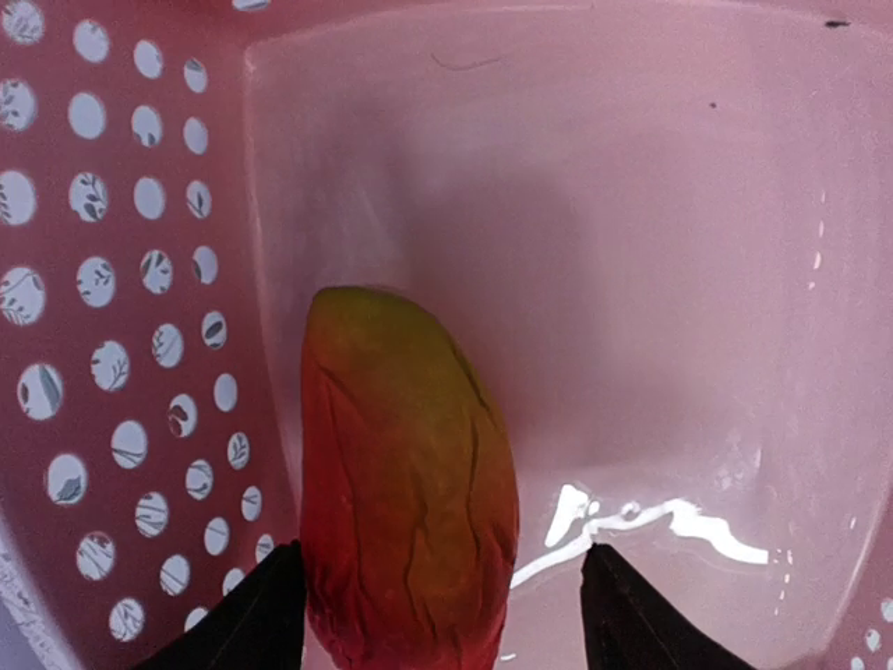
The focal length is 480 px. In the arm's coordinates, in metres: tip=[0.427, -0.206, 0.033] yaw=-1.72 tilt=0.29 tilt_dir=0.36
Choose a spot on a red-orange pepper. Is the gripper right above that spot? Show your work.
Red-orange pepper: pixel (406, 489)
Going straight down, the gripper lands at: (443, 569)
Offset right in the picture ≈ -0.006 m
Offset up in the picture ≈ 0.024 m
Picture right, in the arm's axes = (cos(yaw), sin(yaw)) = (cos(-1.72), sin(-1.72)) = (-0.149, -0.989)
Picture up, in the arm's axes = (-sin(yaw), cos(yaw)) = (0.989, -0.149)
Move = offset right × picture right + offset up × picture up = -0.006 × (-0.149, -0.989) + 0.024 × (0.989, -0.149) = (0.025, 0.002) m
Goal = tip + move = (0.427, -0.206) + (0.025, 0.002) = (0.452, -0.204) m
Length of the move = √(0.025² + 0.002²) = 0.025 m
Lined up (within 0.02 m)? 0.025 ≥ 0.02, so no
